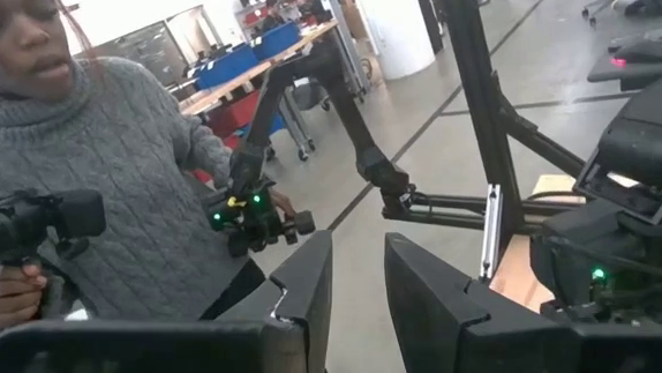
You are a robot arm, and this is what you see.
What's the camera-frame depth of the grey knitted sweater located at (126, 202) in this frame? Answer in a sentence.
From the viewpoint of this photo, the grey knitted sweater located at (126, 202) is 54.6 cm away.
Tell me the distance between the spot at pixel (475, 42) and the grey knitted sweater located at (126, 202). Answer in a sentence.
The segment joining the spot at pixel (475, 42) and the grey knitted sweater located at (126, 202) has a length of 55.0 cm.
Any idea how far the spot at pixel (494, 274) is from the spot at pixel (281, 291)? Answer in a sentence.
The actual distance between the spot at pixel (494, 274) and the spot at pixel (281, 291) is close to 61.8 cm.
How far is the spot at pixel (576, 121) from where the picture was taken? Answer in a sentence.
In this image, the depth of the spot at pixel (576, 121) is roughly 240.1 cm.
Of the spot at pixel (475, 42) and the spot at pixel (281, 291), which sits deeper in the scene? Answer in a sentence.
Between the spot at pixel (281, 291) and the spot at pixel (475, 42), the one that lies farther from the camera is the spot at pixel (475, 42).
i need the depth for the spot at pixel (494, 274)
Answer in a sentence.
From the viewpoint of this photo, the spot at pixel (494, 274) is 61.0 cm away.
